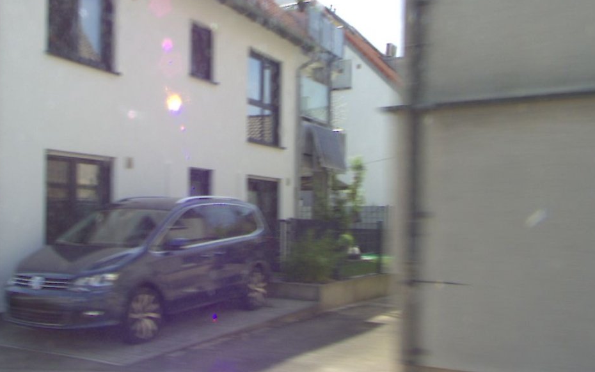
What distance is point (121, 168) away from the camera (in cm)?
1002

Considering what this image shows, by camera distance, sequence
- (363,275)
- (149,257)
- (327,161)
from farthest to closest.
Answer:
(327,161)
(363,275)
(149,257)

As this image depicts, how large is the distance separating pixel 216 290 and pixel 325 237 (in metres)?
3.76

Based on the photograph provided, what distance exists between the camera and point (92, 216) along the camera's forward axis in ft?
28.0

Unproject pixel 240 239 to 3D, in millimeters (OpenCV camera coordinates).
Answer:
(-848, 764, 9340)

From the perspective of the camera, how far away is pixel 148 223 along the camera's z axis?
920 cm

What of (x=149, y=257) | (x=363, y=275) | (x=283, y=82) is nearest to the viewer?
(x=149, y=257)

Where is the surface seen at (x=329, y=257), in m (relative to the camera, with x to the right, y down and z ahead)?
(0.55, 1.24, 11.53)

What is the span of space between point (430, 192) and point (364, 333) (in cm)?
457

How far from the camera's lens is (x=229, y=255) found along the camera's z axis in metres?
9.00

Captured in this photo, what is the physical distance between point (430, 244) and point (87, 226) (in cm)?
525

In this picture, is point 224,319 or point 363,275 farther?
point 363,275

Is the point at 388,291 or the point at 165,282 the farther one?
the point at 388,291

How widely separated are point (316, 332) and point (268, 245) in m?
1.83

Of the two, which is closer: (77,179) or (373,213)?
(77,179)

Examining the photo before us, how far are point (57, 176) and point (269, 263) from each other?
364cm

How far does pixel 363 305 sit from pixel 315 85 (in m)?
6.81

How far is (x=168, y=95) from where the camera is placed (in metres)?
11.3

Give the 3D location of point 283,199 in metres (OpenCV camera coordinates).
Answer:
(-0.37, 0.32, 15.59)

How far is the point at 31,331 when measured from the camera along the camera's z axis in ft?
24.9

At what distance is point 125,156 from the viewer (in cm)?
1011

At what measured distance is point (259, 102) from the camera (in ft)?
48.6

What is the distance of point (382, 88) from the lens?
2684cm
